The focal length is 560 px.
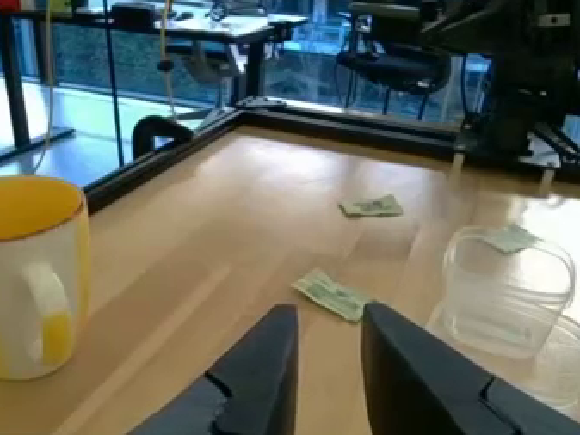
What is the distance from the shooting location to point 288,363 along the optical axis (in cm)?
8.1

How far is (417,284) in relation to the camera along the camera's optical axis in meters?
0.455

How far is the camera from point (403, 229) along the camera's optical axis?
544 mm

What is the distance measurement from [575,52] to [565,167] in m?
0.205

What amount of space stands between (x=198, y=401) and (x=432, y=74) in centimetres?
249.4

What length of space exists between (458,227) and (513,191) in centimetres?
13.6

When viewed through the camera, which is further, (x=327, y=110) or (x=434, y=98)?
(x=434, y=98)

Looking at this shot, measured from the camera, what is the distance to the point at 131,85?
11.074ft

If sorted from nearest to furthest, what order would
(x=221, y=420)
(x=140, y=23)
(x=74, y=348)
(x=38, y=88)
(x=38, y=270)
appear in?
1. (x=221, y=420)
2. (x=38, y=270)
3. (x=74, y=348)
4. (x=140, y=23)
5. (x=38, y=88)

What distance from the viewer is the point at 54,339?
29.3cm

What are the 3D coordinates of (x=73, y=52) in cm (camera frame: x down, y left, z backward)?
(-103.5, 136.2, -343.9)

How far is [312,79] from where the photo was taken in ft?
10.177

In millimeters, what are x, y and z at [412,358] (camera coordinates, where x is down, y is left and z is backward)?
(20, -17, -80)

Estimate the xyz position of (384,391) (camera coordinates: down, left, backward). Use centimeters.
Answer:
(2.7, -1.5, -8.7)

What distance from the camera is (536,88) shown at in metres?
0.668

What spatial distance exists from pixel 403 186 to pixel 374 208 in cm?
7.8

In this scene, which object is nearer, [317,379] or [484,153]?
[317,379]

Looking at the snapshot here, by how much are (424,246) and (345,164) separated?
21.2cm

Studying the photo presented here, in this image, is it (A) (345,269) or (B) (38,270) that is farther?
(A) (345,269)

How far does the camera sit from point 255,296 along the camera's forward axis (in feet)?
1.360

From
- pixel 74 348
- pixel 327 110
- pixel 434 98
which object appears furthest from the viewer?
pixel 434 98

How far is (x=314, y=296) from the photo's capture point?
423 millimetres

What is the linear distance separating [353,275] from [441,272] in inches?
3.08
